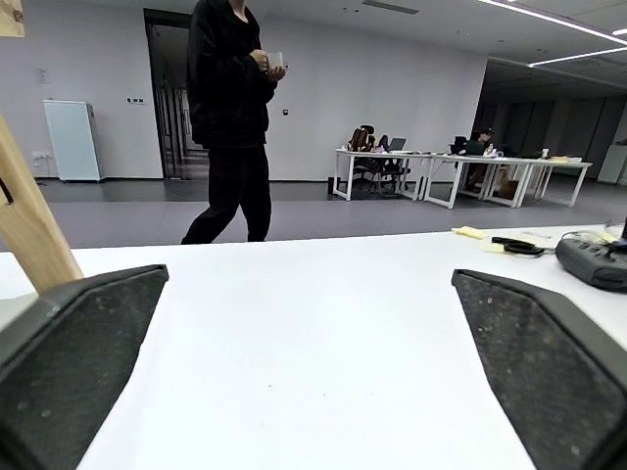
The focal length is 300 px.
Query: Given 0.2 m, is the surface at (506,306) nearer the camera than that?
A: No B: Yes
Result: B
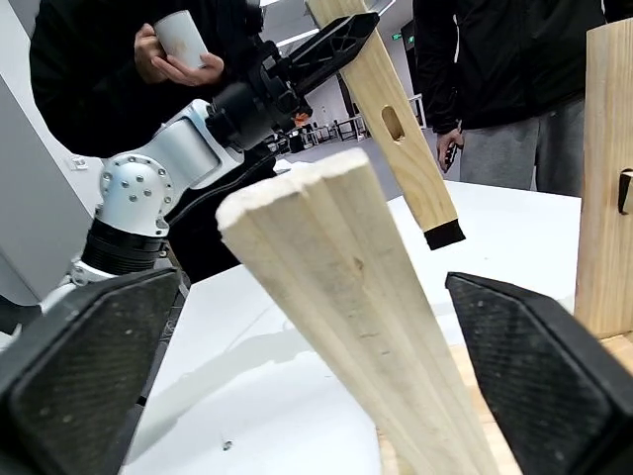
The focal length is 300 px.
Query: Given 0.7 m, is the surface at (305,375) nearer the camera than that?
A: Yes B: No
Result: A
